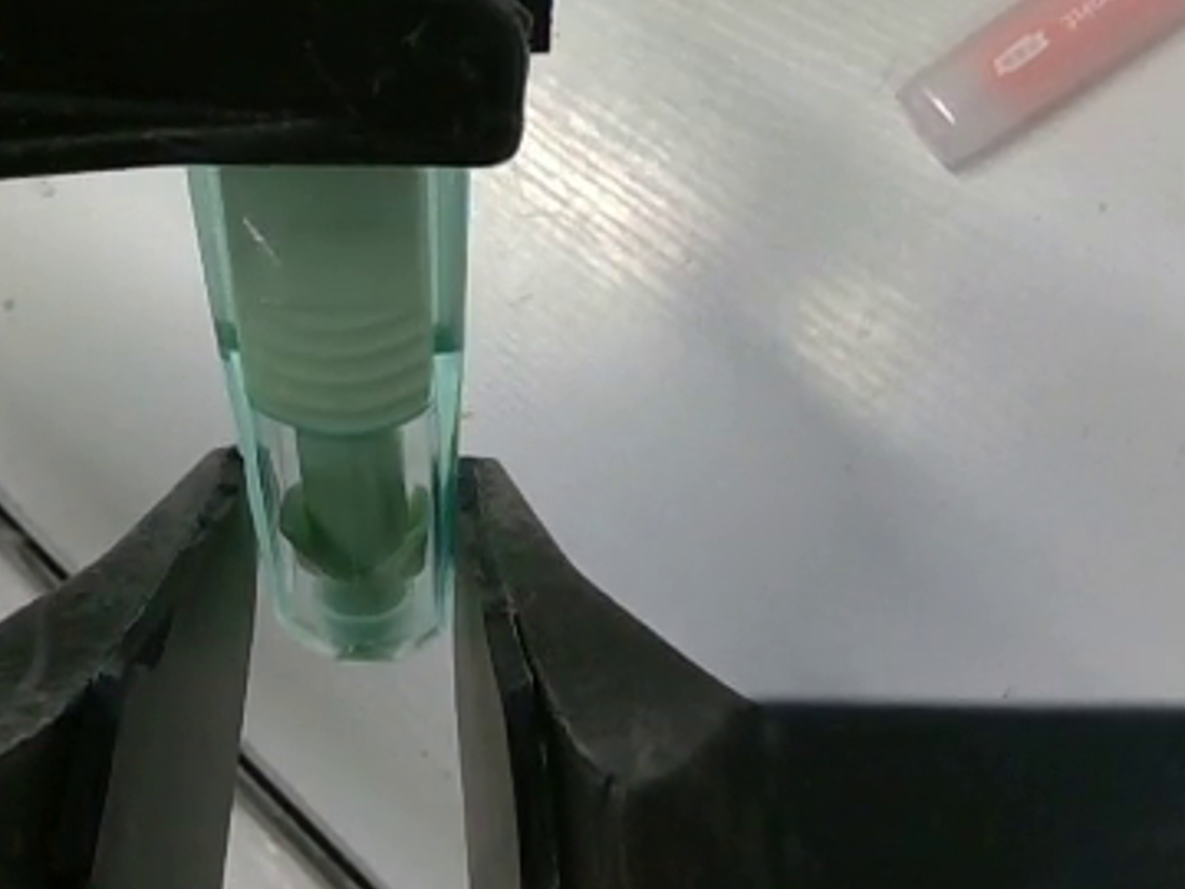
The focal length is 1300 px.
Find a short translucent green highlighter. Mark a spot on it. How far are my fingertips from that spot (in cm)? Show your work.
Where the fingertips would meet: pixel (353, 486), depth: about 14.9 cm
Short translucent green highlighter: pixel (334, 265), depth: about 12.0 cm
Ahead = object depth - fingertip depth = 12.0 - 14.9 = -2.9 cm
Right of the fingertips: about -0.1 cm
Down from the fingertips: about -2.4 cm
Distance = sqrt(ahead^2 + right^2 + down^2) = sqrt((-2.9)^2 + (-0.1)^2 + (-2.4)^2) = 3.8 cm
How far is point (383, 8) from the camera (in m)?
0.100
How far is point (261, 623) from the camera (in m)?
0.360
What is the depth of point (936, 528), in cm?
29.6
